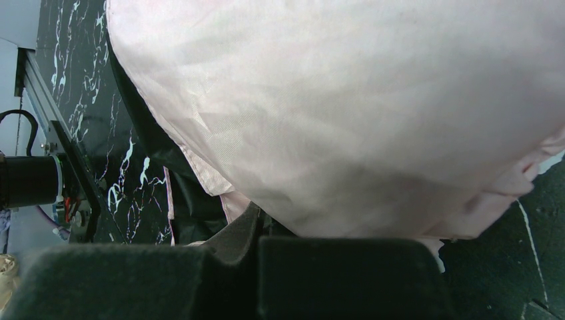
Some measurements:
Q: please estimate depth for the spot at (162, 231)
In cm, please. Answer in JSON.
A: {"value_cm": 23.3}
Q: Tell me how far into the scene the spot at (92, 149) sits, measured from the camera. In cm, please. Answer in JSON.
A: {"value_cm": 32.8}
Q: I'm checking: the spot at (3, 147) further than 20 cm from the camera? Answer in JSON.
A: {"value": true}
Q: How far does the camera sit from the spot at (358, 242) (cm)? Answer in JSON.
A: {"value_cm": 3.3}
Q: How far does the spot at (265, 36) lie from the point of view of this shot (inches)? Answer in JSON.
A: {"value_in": 2.8}
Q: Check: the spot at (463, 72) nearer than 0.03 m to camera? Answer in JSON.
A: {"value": false}
